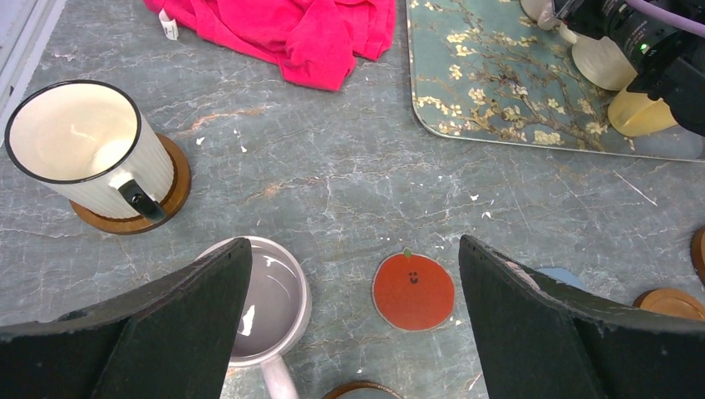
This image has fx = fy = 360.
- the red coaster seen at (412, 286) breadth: 87 mm.
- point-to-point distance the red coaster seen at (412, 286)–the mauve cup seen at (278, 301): 136 mm.
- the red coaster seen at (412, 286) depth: 370 mm.
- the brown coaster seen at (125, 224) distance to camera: 332 mm.
